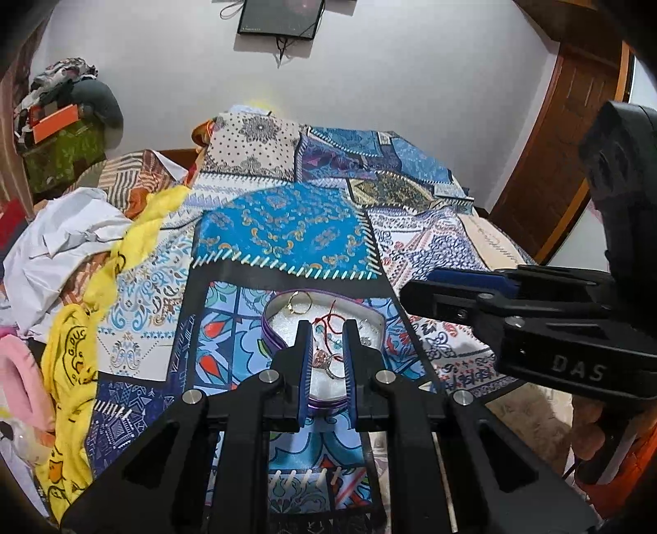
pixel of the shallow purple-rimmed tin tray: 268,329
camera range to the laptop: not in view
